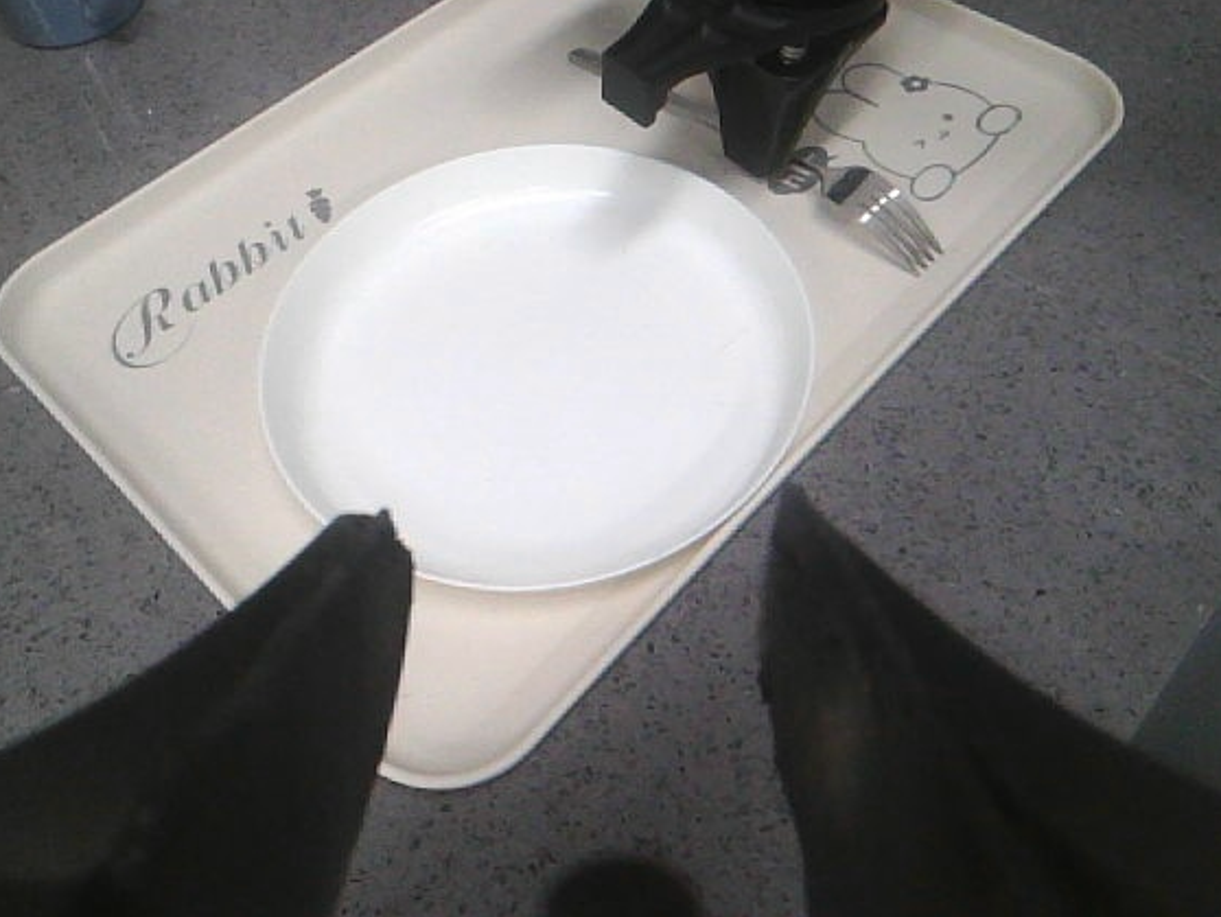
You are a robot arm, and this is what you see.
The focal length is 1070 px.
width of the plate at <543, 355> in scene ... 0.18 m
depth of the fork at <863, 198> ... 0.40 m
straight-line distance the plate at <543, 355> to the fork at <863, 198> ... 0.14 m
